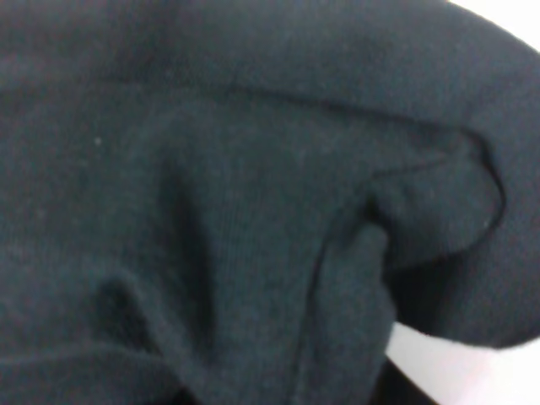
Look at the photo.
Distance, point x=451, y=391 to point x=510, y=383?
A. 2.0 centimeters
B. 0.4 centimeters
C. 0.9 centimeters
A.
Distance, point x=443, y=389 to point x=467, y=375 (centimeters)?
0.7 centimeters
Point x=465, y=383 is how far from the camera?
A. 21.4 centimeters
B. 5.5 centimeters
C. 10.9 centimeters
C.
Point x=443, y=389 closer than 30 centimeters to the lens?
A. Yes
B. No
A.
